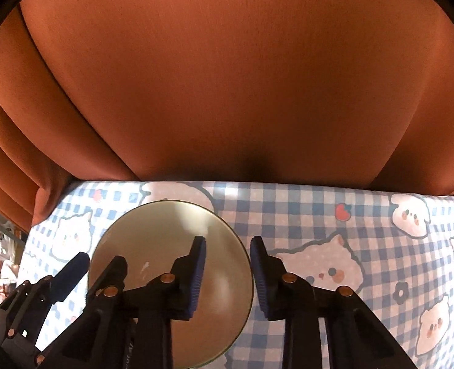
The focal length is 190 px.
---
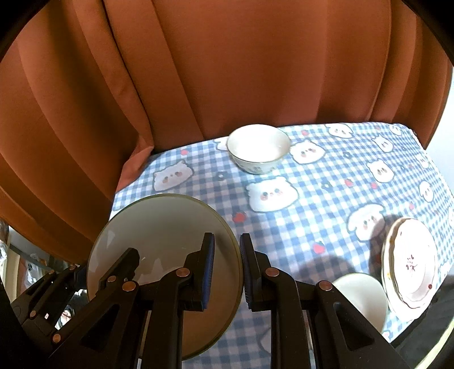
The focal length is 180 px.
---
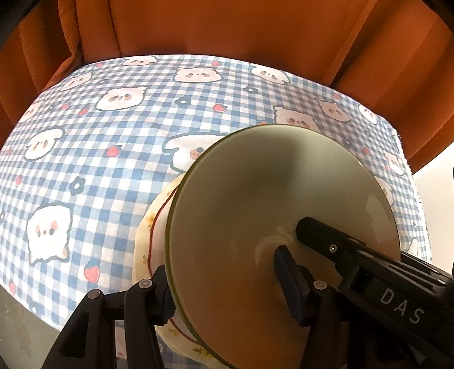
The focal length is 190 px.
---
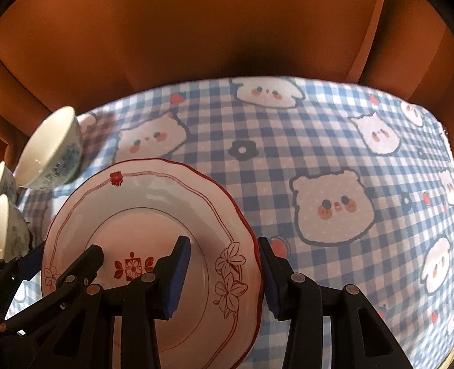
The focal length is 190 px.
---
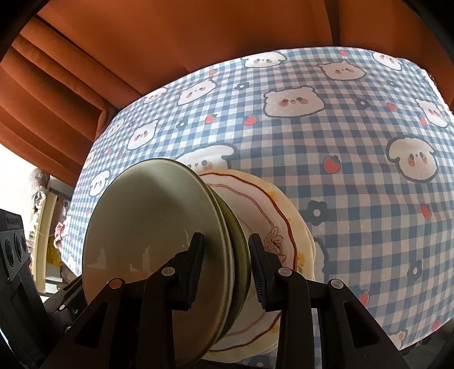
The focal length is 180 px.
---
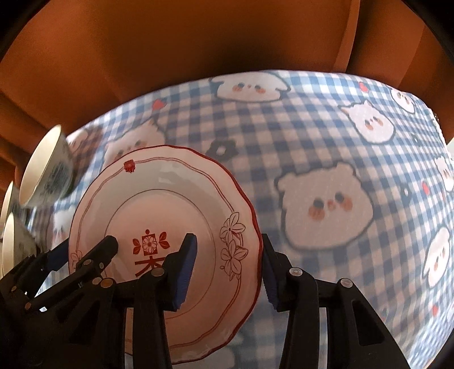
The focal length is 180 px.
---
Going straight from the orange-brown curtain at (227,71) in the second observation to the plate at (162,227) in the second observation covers 13.2 in.
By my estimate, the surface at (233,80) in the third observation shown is 13.8 in from the camera.
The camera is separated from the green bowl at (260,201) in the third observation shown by 4.7 in.
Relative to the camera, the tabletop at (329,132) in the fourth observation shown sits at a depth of 8.3 in.
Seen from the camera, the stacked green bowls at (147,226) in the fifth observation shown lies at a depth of 4.9 in.
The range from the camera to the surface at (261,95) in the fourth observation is 9.6 in.
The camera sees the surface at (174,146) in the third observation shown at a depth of 9.3 in.
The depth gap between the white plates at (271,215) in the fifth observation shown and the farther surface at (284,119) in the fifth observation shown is 3.7 in.
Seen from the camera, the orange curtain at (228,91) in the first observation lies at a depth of 5.2 in.
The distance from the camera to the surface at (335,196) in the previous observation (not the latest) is 6.6 in.
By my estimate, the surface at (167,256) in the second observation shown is 5.7 in from the camera.
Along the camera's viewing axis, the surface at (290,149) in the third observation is 4.2 in out.
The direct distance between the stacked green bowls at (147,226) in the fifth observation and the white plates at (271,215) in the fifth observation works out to 3.9 in.
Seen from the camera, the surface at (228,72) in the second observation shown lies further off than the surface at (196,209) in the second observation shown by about 7.1 in.
